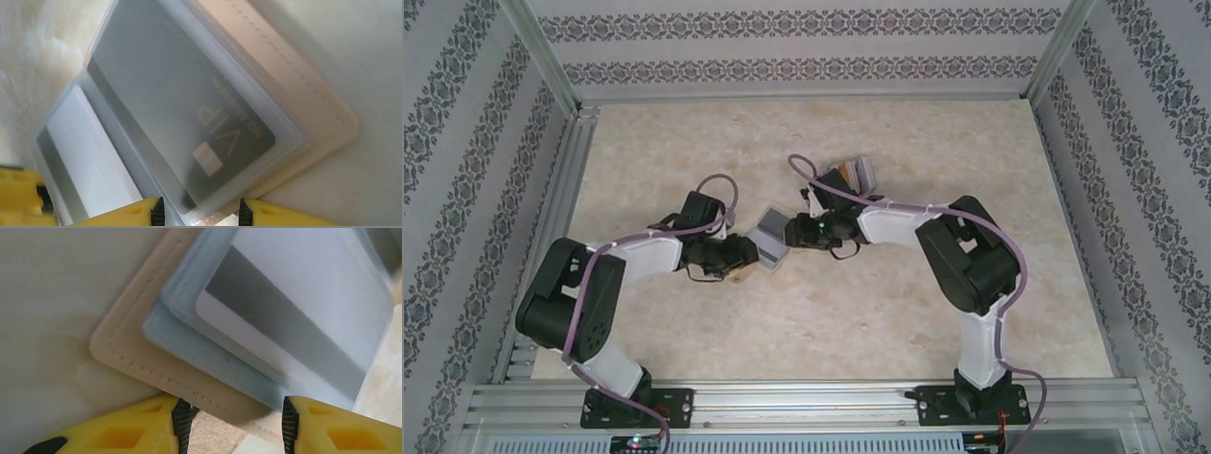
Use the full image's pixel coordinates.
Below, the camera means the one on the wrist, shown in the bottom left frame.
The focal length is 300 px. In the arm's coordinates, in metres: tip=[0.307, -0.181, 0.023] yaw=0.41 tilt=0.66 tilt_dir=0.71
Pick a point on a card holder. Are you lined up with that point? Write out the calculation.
Card holder: pixel (123, 341)
Where the gripper would land, going straight down: (224, 398)
Offset right in the image ≈ -0.031 m
Offset up in the image ≈ 0.027 m
Image right, in the arm's axes = (cos(yaw), sin(yaw)) = (cos(0.41), sin(0.41)) = (0.917, 0.399)
Image up, in the arm's axes = (-sin(yaw), cos(yaw)) = (-0.399, 0.917)
Move = offset right × image right + offset up × image up = -0.031 × (0.917, 0.399) + 0.027 × (-0.399, 0.917) = (-0.039, 0.012) m
Goal = tip + move = (0.307, -0.181) + (-0.039, 0.012) = (0.268, -0.169) m
Length of the move = √((-0.039)² + 0.012²) = 0.041 m
Lined up (within 0.02 m)? 0.041 ≥ 0.02, so no
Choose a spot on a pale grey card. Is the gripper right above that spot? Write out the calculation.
Pale grey card: pixel (299, 306)
Where the gripper would land, going straight down: (224, 398)
Offset right in the image ≈ 0.028 m
Offset up in the image ≈ 0.029 m
Image right, in the arm's axes = (cos(yaw), sin(yaw)) = (cos(0.41), sin(0.41)) = (0.917, 0.399)
Image up, in the arm's axes = (-sin(yaw), cos(yaw)) = (-0.399, 0.917)
Move = offset right × image right + offset up × image up = 0.028 × (0.917, 0.399) + 0.029 × (-0.399, 0.917) = (0.014, 0.038) m
Goal = tip + move = (0.307, -0.181) + (0.014, 0.038) = (0.321, -0.143) m
Length of the move = √(0.014² + 0.038²) = 0.040 m
Lined up (within 0.02 m)? 0.040 ≥ 0.02, so no
